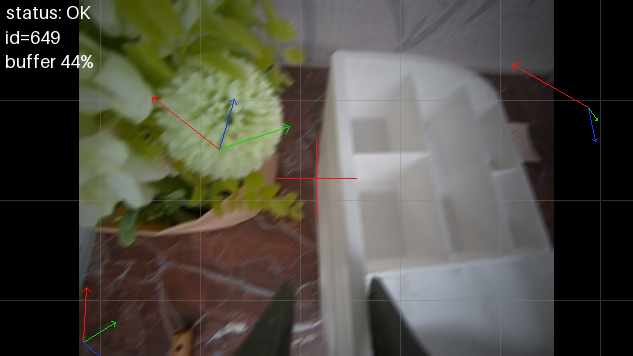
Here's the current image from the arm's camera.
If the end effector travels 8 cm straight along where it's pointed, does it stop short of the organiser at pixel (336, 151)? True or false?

False.

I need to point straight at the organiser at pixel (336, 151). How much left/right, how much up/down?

Right 0.3 cm; up 4.4 cm.

